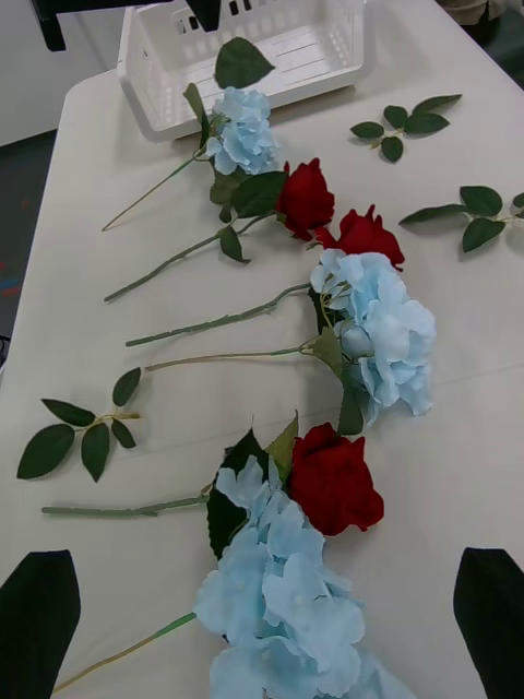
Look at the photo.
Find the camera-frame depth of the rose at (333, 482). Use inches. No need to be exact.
It's about 12in away.

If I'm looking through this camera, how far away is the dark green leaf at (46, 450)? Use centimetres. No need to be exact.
Somewhere near 44cm.

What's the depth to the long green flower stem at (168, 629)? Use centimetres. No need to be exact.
Somewhere near 34cm.

